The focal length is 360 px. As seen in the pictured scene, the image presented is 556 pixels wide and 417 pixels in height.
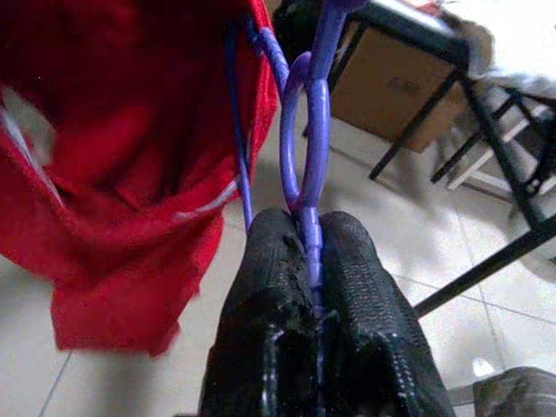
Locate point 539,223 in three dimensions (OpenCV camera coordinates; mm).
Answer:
(480, 28, 672)

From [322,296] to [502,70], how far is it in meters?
0.336

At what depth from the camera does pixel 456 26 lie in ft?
1.152

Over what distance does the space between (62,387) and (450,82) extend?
3.868 ft

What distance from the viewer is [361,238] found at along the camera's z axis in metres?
0.078

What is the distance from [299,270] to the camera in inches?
2.70

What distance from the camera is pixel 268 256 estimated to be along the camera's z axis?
0.069 m

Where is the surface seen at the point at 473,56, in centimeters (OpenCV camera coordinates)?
(18.9, -14.7, 34.9)

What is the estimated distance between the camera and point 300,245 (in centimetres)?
7.6

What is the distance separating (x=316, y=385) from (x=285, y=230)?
3.0 cm

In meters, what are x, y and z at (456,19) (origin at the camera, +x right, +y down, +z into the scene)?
(0.173, -0.185, 0.352)

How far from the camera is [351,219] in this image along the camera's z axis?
0.084m

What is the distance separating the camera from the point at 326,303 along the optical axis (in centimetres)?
6.8

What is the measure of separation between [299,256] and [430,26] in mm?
357

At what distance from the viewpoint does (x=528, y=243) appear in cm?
69.0

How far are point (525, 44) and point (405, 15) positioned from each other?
0.342ft

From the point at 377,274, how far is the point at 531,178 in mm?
782

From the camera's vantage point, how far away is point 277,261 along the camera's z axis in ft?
0.222
